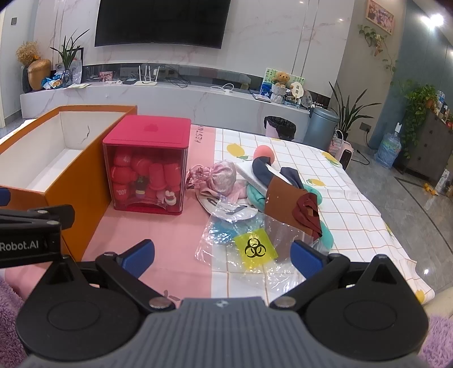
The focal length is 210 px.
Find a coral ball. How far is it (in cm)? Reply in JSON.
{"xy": [263, 148], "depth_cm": 48.7}
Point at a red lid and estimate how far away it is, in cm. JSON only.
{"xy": [166, 132], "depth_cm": 29.0}
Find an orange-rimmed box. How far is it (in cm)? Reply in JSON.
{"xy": [52, 162], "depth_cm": 36.3}
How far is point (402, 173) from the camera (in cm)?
202.5
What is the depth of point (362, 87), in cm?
175.6
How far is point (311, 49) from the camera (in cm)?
155.6
